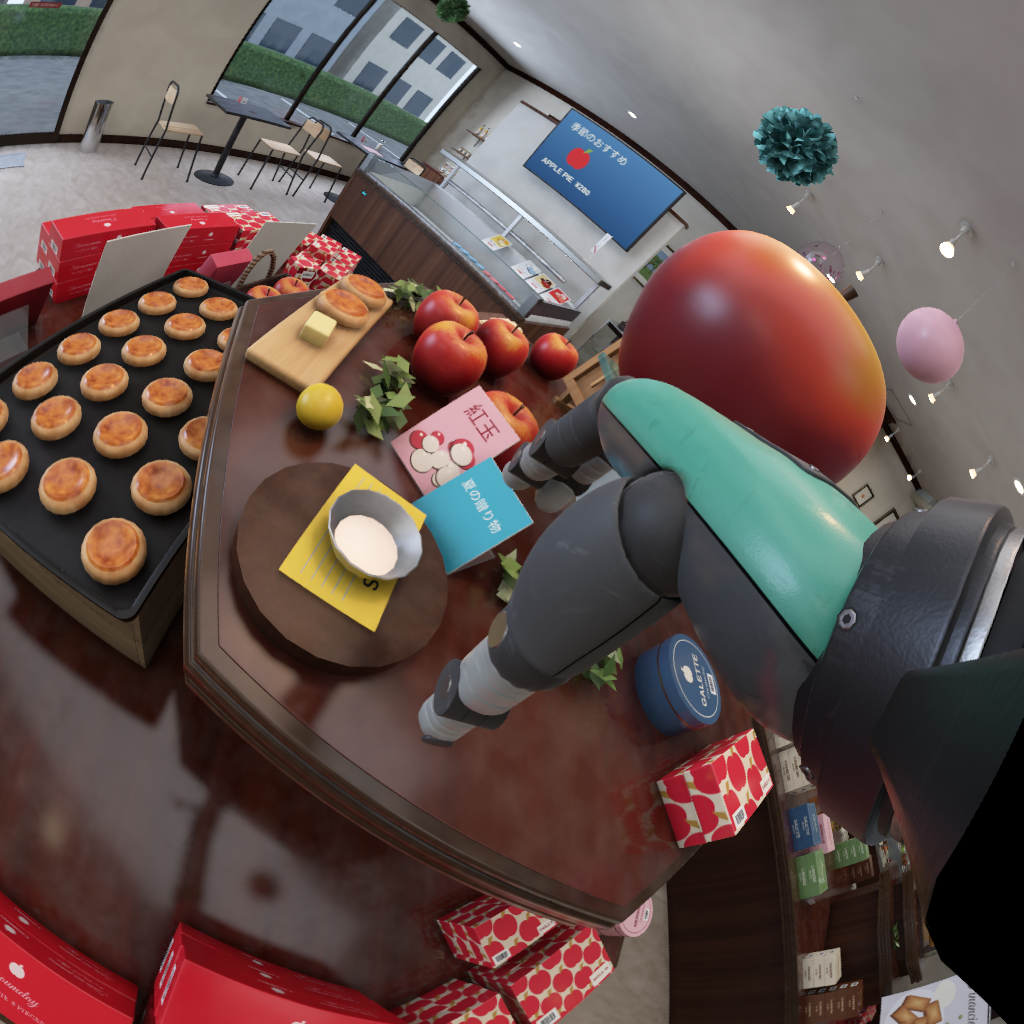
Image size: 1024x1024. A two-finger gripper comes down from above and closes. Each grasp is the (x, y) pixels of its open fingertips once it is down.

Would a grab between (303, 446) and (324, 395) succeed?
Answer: Yes

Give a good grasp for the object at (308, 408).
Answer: [[283, 403], [346, 430]]

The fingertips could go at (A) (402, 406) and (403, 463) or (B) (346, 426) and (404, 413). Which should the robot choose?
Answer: B

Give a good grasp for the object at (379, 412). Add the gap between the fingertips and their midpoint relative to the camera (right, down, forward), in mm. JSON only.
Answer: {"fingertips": [[353, 433], [403, 412]], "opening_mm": 86, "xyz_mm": [-135, -92, 431]}

